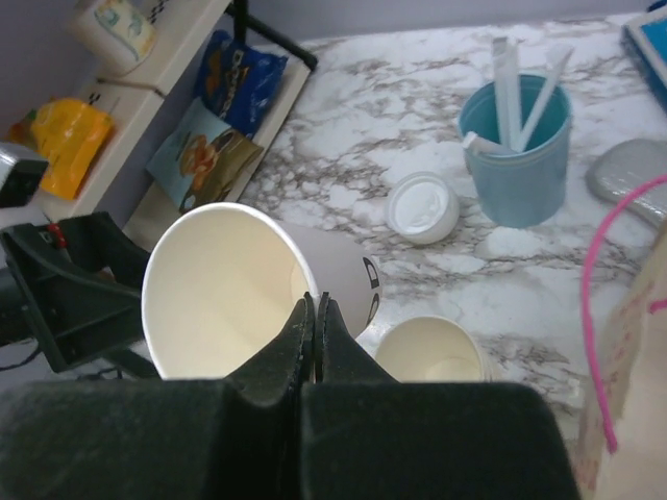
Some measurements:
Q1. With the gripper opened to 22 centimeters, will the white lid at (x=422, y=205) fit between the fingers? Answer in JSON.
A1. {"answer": true}

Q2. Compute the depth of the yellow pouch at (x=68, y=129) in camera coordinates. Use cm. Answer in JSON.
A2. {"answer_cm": 53.2}

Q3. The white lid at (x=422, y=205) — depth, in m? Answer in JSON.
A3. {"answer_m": 0.554}

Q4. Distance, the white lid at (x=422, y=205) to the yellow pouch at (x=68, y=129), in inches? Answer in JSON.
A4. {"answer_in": 18.9}

